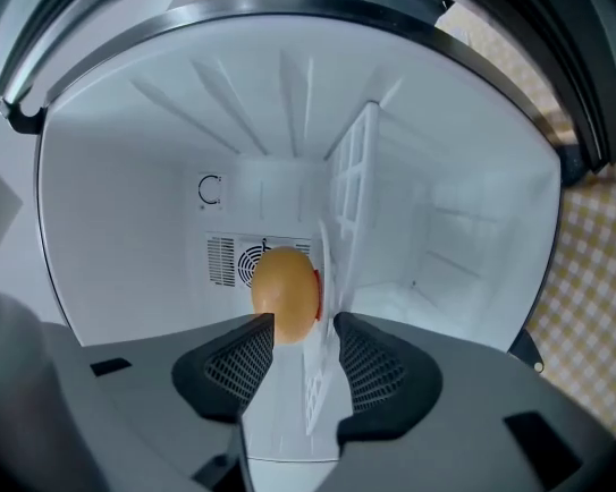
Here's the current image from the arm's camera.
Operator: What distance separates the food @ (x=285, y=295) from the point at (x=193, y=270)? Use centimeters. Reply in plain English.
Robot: My estimate is 23.1 cm.
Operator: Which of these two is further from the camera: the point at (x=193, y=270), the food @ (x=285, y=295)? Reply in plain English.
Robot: That's the point at (x=193, y=270).
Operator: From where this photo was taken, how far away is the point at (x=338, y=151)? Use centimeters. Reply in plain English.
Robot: Close to 15.2 cm.
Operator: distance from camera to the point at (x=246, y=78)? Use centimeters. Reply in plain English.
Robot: The point at (x=246, y=78) sits about 6.0 cm away.
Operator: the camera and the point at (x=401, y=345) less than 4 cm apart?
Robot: no
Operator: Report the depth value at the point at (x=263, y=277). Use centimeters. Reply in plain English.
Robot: Close to 13.8 cm.
